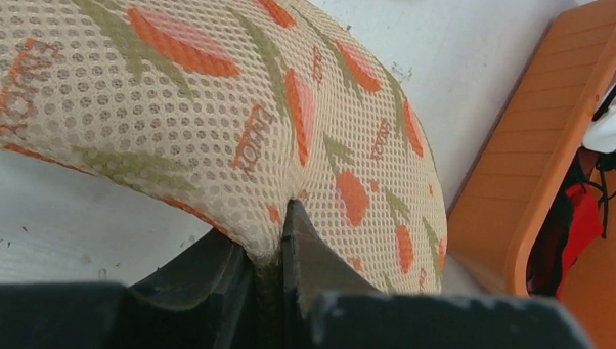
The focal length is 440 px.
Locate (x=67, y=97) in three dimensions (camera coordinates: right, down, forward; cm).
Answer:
(-5.1, -1.6, 9.0)

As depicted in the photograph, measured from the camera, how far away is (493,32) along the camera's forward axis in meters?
0.466

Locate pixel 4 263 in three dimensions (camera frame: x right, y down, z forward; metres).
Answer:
(-0.177, 0.052, 0.250)

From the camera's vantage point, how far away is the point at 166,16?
10.8 cm

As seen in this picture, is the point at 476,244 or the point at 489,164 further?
the point at 489,164

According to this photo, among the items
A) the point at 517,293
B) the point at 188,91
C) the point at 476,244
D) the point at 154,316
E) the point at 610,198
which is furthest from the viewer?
the point at 610,198

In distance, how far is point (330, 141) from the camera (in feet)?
0.538

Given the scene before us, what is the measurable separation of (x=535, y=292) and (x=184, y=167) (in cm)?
44.5

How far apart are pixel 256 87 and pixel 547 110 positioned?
0.394 metres

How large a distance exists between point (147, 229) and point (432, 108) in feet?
0.930

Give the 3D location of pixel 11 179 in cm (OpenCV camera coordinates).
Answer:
(-17.0, 0.3, 24.5)

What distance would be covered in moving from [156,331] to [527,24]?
55.4 cm

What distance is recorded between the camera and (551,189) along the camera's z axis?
1.190ft

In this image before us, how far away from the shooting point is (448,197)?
461mm

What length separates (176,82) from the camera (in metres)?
0.100

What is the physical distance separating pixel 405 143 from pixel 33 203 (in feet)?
0.705

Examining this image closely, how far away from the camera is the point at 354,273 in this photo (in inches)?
3.36

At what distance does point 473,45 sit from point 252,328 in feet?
1.411

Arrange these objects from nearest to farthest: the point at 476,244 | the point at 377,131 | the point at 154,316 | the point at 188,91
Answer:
the point at 154,316 → the point at 188,91 → the point at 377,131 → the point at 476,244

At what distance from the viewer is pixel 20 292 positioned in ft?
0.108

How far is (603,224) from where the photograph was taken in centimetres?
56.8

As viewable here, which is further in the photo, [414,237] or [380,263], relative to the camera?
[414,237]

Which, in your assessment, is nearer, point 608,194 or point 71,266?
point 71,266
